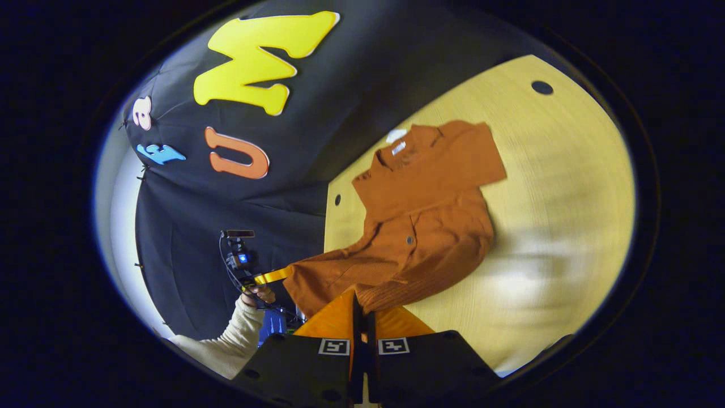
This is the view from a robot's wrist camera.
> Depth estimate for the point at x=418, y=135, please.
0.444 metres
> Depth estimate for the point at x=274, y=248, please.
1.071 metres
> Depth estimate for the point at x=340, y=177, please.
0.878 metres
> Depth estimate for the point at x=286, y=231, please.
1.092 metres
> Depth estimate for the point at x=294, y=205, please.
1.061 metres
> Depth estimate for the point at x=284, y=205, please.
1.052 metres
